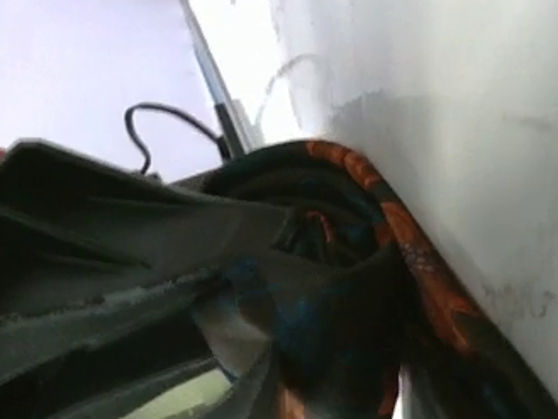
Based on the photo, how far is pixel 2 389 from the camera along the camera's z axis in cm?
16.9

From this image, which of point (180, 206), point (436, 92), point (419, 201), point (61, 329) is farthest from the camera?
point (180, 206)

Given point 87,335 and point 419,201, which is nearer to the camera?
point 419,201

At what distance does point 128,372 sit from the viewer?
170mm

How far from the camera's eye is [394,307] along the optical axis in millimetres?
127

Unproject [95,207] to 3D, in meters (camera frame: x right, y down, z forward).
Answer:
(-0.048, 0.000, 0.184)

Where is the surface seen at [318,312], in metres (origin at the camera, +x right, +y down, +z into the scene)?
(0.007, 0.020, 0.124)

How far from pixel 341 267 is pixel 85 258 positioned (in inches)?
2.65

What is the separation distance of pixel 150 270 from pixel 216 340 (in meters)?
0.02

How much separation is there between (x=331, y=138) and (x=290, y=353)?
0.08m

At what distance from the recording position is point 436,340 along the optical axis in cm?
11.2

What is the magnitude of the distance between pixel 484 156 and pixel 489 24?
0.062 ft

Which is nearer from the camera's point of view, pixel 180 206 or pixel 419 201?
pixel 419 201

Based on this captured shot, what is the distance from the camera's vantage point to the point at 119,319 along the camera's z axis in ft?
0.51

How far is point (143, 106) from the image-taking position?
85.7 centimetres

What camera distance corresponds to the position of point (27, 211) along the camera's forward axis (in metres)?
0.18

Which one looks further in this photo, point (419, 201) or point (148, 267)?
point (148, 267)

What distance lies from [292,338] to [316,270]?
0.046 ft

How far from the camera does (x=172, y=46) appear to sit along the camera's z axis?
0.83 metres

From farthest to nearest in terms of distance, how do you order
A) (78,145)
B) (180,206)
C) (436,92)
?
1. (78,145)
2. (180,206)
3. (436,92)

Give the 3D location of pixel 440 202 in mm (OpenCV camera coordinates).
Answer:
(27, -1, 110)

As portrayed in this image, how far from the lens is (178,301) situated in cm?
15.7

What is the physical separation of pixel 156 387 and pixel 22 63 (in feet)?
2.29
